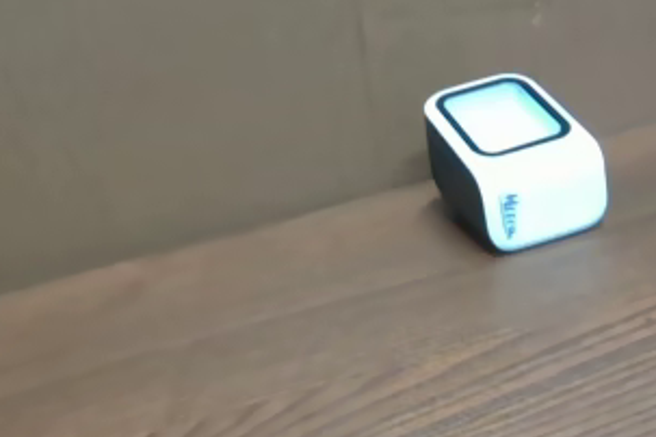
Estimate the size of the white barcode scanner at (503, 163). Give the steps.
Real size ~ 11.1 cm
Edge pixels: (437, 181), (594, 140)
Size in the image = sqrt((594 - 437)**2 + (181 - 140)**2) = 162 px
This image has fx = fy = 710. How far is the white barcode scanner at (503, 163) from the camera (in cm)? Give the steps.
Distance from the camera = focal length * real size / size in the image = 710 * 11.1 / 162 = 48.6 cm
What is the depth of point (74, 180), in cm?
61.6
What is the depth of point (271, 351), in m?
0.451
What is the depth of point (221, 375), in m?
0.442
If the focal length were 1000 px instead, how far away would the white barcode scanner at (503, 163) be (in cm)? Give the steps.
Distance from the camera = focal length * real size / size in the image = 1000 * 11.1 / 162 = 68.5 cm
